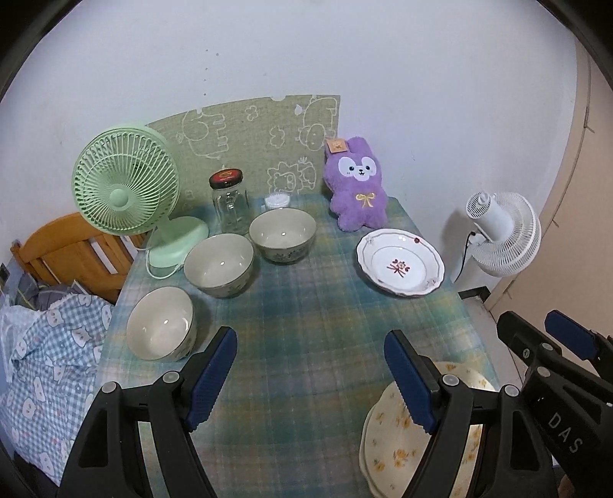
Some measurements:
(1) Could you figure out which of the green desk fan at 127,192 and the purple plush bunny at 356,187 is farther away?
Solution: purple plush bunny
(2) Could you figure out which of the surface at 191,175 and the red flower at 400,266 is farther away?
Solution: surface at 191,175
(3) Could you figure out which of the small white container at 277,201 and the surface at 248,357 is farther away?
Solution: small white container at 277,201
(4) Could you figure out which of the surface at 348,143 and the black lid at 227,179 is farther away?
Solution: surface at 348,143
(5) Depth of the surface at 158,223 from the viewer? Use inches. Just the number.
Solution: 15
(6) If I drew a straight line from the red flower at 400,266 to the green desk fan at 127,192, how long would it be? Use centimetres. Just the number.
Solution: 51
